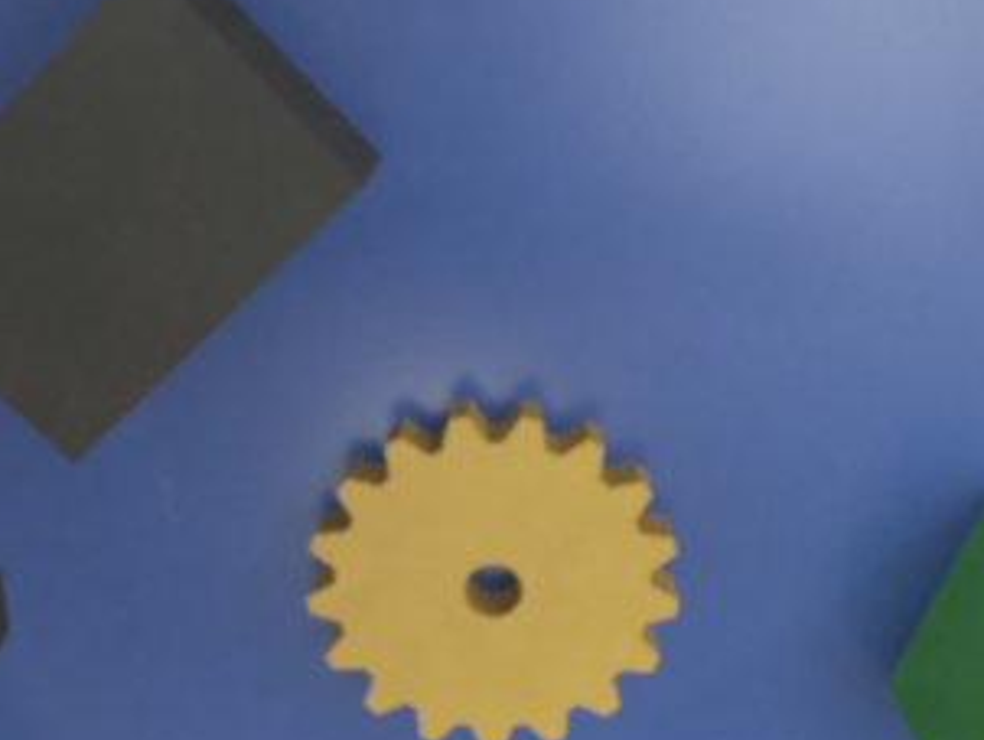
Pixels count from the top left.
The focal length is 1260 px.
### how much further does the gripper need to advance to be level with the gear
5.4 cm.

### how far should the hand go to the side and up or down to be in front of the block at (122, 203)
Left: 4.6 cm / up: 3.1 cm.

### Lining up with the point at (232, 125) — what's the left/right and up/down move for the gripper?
Left: 3.3 cm / up: 4.0 cm.

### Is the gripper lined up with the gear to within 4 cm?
Yep.

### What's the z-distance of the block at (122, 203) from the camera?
14.5 cm.

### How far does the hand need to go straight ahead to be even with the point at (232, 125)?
3.7 cm.

